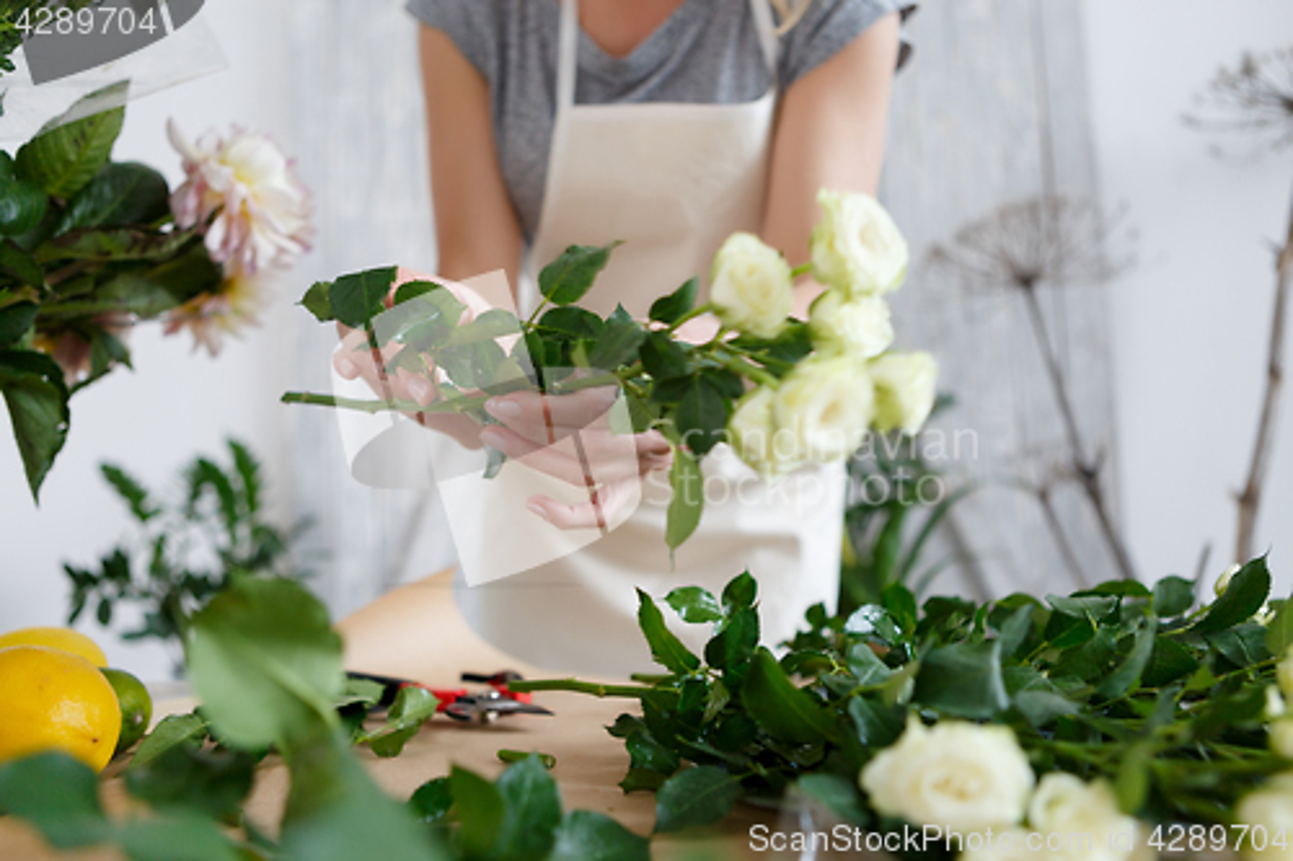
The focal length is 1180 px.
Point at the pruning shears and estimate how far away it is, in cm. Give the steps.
Location: (464, 696)
Edges: (347, 673), (549, 712)
Apparent span = √((549 − 347)² + (712 − 673)²) = 206 px
True span ≈ 15.8 cm
Distance from the camera = focal length × true span / apparent span = 1180 × 15.8 / 206 = 90.5 cm
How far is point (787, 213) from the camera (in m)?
1.356
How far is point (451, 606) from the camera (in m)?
1.260
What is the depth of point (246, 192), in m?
0.950
